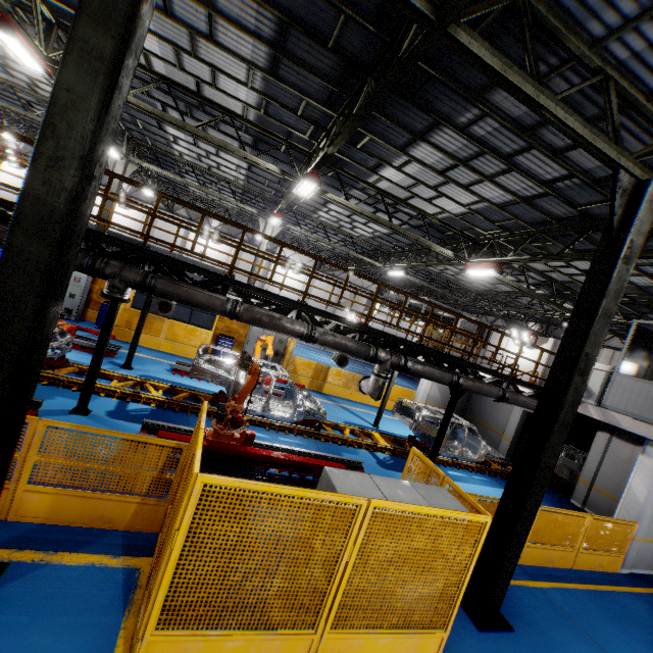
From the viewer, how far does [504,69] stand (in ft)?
14.6

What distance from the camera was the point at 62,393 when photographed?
8328mm

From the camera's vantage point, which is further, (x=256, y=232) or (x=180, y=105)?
(x=180, y=105)

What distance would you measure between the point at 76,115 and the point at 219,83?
7726 millimetres

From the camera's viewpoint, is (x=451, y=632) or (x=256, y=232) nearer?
(x=451, y=632)

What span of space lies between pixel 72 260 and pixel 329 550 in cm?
429

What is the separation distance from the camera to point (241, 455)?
24.1ft

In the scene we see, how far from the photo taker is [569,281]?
14945 millimetres

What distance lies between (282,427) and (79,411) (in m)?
5.51

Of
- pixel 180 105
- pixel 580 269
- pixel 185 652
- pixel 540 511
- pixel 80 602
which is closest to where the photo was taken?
pixel 185 652

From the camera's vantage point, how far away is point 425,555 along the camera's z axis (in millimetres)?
4281

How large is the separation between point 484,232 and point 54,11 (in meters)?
14.5

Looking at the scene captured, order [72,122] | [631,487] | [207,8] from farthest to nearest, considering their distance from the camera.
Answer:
[631,487] > [207,8] > [72,122]

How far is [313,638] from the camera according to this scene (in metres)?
3.91

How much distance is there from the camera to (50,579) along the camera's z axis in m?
3.98

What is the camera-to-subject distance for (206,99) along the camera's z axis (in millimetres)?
10047

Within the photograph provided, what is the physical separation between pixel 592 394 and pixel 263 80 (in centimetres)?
1371

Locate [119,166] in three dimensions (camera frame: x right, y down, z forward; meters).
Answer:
(-10.02, -7.74, 15.84)

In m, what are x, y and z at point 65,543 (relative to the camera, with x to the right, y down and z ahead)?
(-3.58, 2.98, 4.49)

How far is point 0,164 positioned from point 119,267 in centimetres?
673

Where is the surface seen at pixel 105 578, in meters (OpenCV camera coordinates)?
(-2.85, 3.25, 4.21)

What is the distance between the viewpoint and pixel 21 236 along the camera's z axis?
3041 mm

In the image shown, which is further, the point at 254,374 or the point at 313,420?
the point at 313,420
